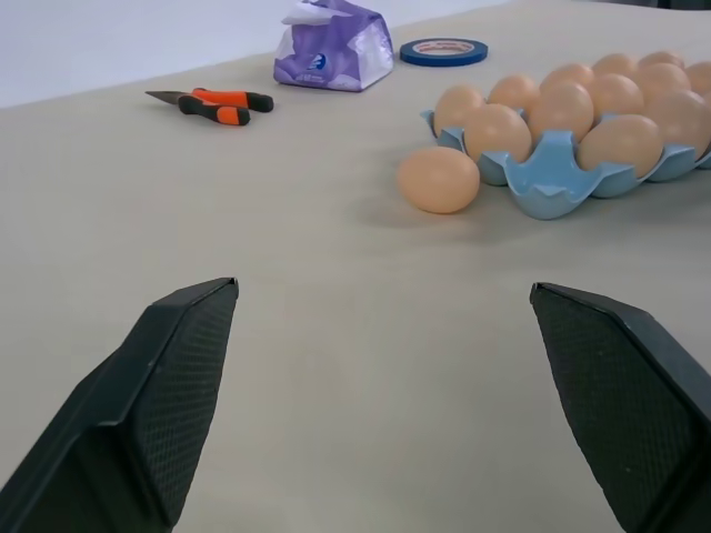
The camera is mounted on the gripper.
viewer distance to pixel (489, 152) (meters) = 0.26
measured depth of pixel (684, 403) (meters) = 0.06
less depth (pixel (468, 71) vs pixel (416, 200)) = pixel (416, 200)
pixel (416, 200)–pixel (448, 240) distance (meters) = 0.03
depth at pixel (594, 178) (meters) = 0.24
